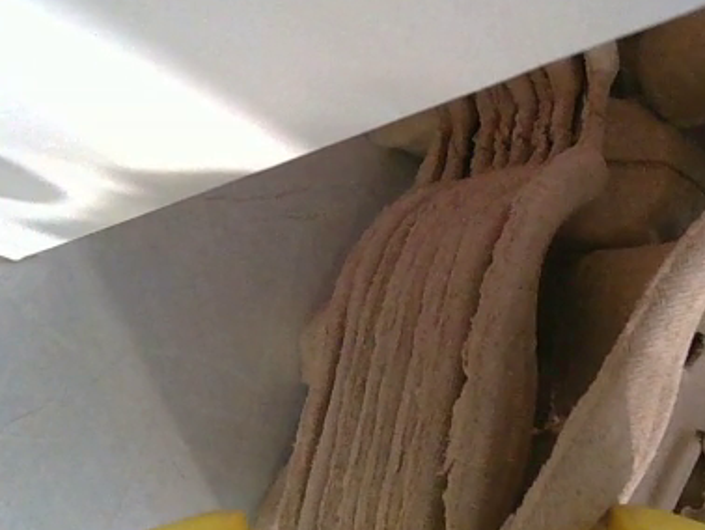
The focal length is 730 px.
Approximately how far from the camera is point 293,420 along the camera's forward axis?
0.17m

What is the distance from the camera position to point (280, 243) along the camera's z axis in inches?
6.69

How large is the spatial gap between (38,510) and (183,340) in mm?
40

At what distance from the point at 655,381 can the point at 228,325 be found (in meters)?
0.10

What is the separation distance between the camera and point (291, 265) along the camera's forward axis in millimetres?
172

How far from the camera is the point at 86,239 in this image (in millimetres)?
141

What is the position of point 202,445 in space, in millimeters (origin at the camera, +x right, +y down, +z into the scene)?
(-30, 37, 151)

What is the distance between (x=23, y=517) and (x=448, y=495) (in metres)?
0.08

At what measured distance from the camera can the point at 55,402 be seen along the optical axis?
0.13 metres

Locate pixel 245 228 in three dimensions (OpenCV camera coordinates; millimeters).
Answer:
(-23, -8, 164)

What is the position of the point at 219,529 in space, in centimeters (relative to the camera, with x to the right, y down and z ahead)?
(-1.5, 3.0, 8.4)

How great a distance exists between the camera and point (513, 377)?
0.09m

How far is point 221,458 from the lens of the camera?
0.504 ft

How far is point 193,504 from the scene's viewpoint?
14.8 cm

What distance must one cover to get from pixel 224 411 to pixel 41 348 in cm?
3.9

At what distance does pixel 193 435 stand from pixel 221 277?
33mm

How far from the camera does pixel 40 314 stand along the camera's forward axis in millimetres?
134
